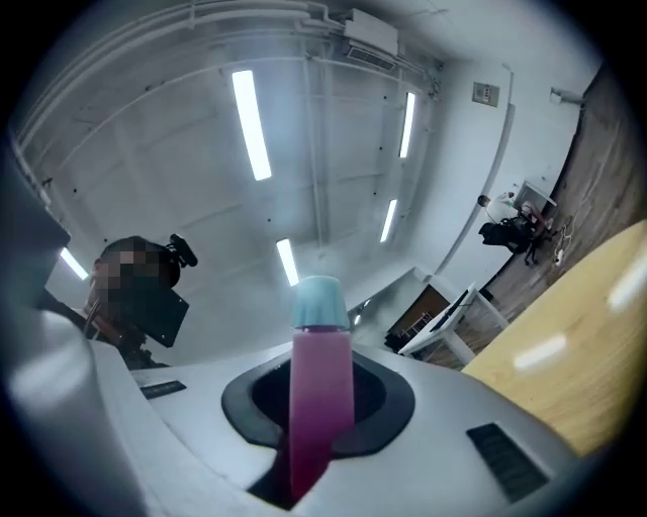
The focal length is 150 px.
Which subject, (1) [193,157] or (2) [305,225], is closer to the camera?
(1) [193,157]

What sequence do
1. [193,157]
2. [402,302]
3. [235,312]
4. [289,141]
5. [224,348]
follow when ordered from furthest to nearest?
[402,302], [235,312], [224,348], [289,141], [193,157]

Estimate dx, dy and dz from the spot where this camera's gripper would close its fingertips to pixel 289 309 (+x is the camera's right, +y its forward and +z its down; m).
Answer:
(-1.099, 4.872, 1.601)

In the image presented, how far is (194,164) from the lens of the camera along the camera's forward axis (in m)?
2.050

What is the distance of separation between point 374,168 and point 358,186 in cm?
70.8

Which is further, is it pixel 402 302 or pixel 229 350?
pixel 402 302

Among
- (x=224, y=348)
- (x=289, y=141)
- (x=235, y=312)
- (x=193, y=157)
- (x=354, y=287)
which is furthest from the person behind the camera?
(x=354, y=287)

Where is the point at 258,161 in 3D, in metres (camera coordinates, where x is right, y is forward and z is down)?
(-0.877, 1.797, -1.363)

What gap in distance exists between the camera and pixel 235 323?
4376 mm

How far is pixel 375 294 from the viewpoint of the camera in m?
5.623

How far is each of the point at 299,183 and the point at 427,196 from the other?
4.336 m

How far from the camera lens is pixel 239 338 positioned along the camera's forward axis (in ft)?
13.580

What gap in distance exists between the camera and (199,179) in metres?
2.266

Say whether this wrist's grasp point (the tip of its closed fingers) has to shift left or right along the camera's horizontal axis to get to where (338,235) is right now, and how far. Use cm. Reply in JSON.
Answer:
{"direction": "right", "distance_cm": 50.5}

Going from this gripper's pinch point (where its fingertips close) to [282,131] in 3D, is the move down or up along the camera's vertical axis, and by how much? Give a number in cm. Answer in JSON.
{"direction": "up", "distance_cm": 254.9}

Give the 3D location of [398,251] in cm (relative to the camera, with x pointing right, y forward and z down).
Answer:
(357.0, 674.8, -40.1)

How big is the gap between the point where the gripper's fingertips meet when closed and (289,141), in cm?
355.6

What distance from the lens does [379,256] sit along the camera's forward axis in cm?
666.2

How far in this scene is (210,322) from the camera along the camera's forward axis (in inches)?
170.84

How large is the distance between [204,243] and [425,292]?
8.272m

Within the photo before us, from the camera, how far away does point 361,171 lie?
12.117 ft

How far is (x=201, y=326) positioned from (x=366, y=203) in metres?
6.812

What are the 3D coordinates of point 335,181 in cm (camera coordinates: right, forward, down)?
(31.3, 355.7, -197.2)

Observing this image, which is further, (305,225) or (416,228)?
(416,228)

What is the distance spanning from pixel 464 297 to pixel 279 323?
4.829m

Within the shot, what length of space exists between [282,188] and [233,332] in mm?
4466

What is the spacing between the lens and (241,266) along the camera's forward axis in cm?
402.0
